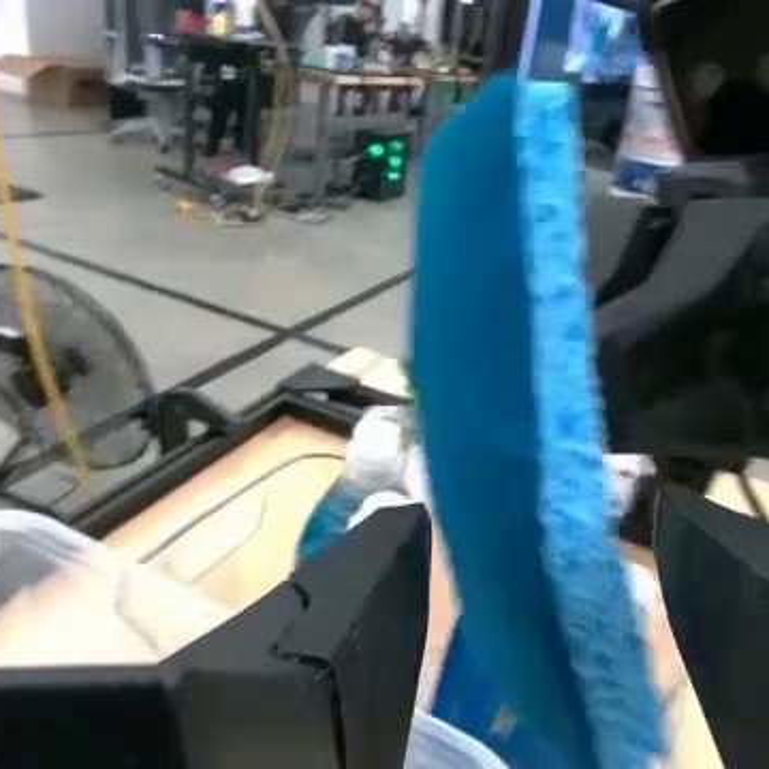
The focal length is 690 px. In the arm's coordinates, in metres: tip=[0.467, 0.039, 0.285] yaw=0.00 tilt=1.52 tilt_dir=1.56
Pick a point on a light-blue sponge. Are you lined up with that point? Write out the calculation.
Light-blue sponge: at (511, 413)
Spot straight below the gripper: (535, 512)
Error right in the image: about -0.007 m
Error up in the image: about 0.002 m
Image right, in the arm's axes = (cos(yaw), sin(yaw)) = (cos(0.00), sin(0.00)) = (1.000, 0.000)
Image up, in the arm's axes = (-sin(yaw), cos(yaw)) = (0.000, 1.000)
Move = error right * image right + error up * image up = -0.007 * (1.000, 0.000) + 0.002 * (0.000, 1.000) = (-0.007, 0.002) m
Target = tip + move = (0.467, 0.039) + (-0.007, 0.002) = (0.460, 0.041) m
Length of the move = sqrt((-0.007)^2 + 0.002^2) = 0.007 m
Lined up (within 0.02 m)? 0.007 < 0.02, so yes
